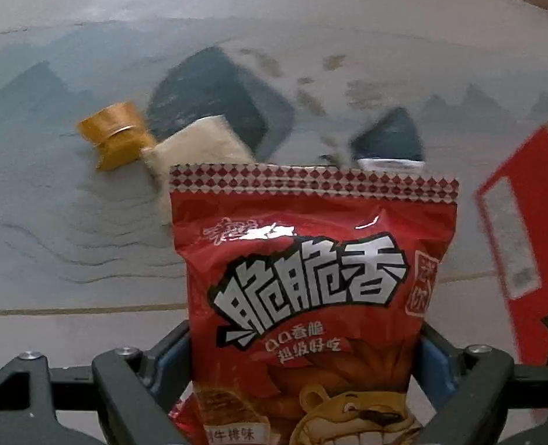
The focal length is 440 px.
<question>How far is the point at column 491, row 241 located from the point at column 498, row 157 (mm)? Digits only.</question>
<answer>106</answer>
<question>From the camera's point of view, is the point at column 498, row 157 or the point at column 470, row 242 farther away?</question>
<answer>point at column 498, row 157</answer>
<question>How far does the point at column 165, row 253 lie from the point of view of this shot (mm)? Digits only.</question>
<answer>295</answer>
<question>Give me the depth of the point at column 235, row 1. Report lengths in mm. Digits only.</question>
<answer>432</answer>
<question>camera to the point at column 40, row 223 distance pls
Report lengths in mm. Digits only.</question>
<answer>286</answer>
<question>How far off is the point at column 491, row 241 from whoever took this picture (mm)? Digits only.</question>
<answer>348</answer>
<question>From where this photo was taken, how far away is the point at column 146, row 317 (mm)? Digits only.</question>
<answer>273</answer>
<question>I want to know how far the point at column 40, row 223 is from the point at column 165, row 253. Report lengths in mm. Digits only.</question>
<answer>97</answer>
